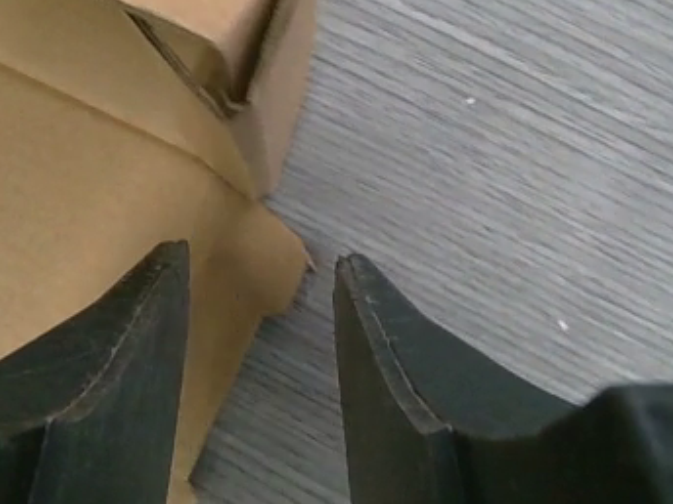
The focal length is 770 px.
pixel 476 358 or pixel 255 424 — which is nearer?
pixel 476 358

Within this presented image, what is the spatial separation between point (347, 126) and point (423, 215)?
0.086 ft

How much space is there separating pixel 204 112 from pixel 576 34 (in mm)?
88

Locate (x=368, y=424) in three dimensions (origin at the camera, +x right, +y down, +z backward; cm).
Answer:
(0.4, 2.1, -9.9)

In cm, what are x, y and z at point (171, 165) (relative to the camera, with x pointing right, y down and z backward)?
(-3.6, -1.9, -16.3)

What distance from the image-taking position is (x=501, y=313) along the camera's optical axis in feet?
0.56

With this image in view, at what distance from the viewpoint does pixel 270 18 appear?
9.7cm

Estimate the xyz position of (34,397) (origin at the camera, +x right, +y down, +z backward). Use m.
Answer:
(-0.031, 0.015, -0.077)

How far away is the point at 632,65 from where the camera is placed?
180 mm

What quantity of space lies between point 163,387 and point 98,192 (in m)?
0.06

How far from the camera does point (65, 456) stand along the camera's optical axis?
64mm

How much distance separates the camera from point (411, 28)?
17.4 cm

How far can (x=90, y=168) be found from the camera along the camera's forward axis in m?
0.16

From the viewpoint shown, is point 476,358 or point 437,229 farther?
point 437,229

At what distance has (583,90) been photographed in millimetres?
178

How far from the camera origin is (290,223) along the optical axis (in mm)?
167

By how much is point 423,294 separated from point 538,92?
0.05 meters

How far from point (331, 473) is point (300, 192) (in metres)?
0.06

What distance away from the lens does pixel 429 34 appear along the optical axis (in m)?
0.17

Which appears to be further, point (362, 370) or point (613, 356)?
point (613, 356)

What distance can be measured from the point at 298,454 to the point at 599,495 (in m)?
0.13
